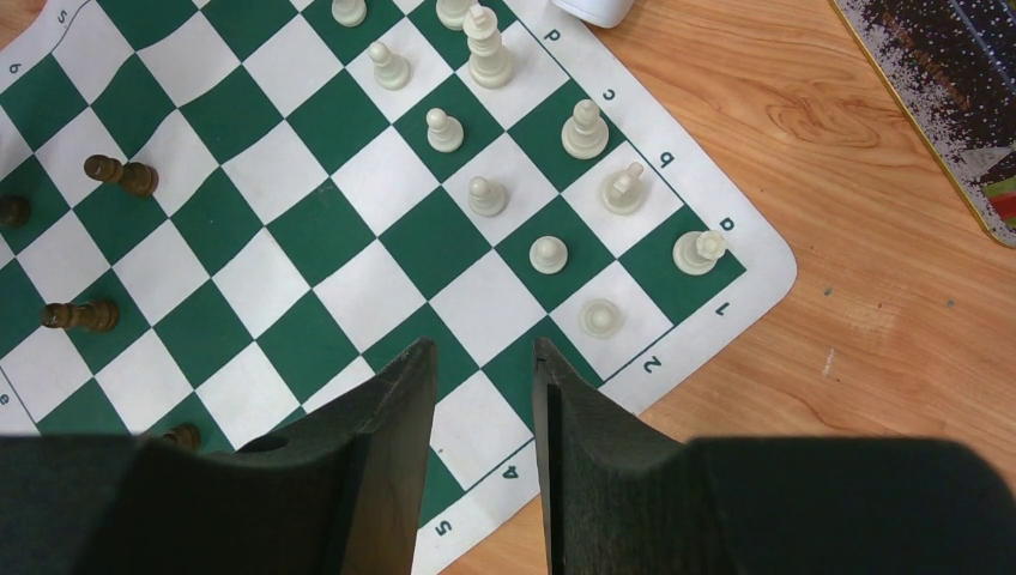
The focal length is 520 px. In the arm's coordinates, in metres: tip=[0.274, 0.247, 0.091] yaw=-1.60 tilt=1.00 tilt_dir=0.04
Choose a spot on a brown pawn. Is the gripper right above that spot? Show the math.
Brown pawn: at (132, 174)
Where the gripper would land: (509, 352)
Gap right in the image ≈ -0.171 m
Gap up in the image ≈ 0.080 m
Image right, in the arm's axes = (cos(yaw), sin(yaw)) = (cos(-1.60), sin(-1.60)) = (-0.029, -1.000)
Image up, in the arm's axes = (-sin(yaw), cos(yaw)) = (1.000, -0.029)
Move = gap right × image right + gap up × image up = -0.171 × (-0.029, -1.000) + 0.080 × (1.000, -0.029) = (0.085, 0.169) m
Target = tip + move = (0.274, 0.247) + (0.085, 0.169) = (0.359, 0.416) m
Length of the move = √(0.085² + 0.169²) = 0.189 m
Lined up (within 0.02 m)? 0.189 ≥ 0.02, so no
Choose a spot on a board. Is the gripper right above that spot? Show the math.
Board: at (304, 252)
Where the gripper would land: (509, 352)
Gap right in the image ≈ -0.093 m
Gap up in the image ≈ 0.045 m
Image right, in the arm's axes = (cos(yaw), sin(yaw)) = (cos(-1.60), sin(-1.60)) = (-0.029, -1.000)
Image up, in the arm's axes = (-sin(yaw), cos(yaw)) = (1.000, -0.029)
Move = gap right × image right + gap up × image up = -0.093 × (-0.029, -1.000) + 0.045 × (1.000, -0.029) = (0.048, 0.092) m
Target = tip + move = (0.274, 0.247) + (0.048, 0.092) = (0.322, 0.339) m
Length of the move = √(0.048² + 0.092²) = 0.104 m
Lined up (within 0.02 m)? 0.104 ≥ 0.02, so no
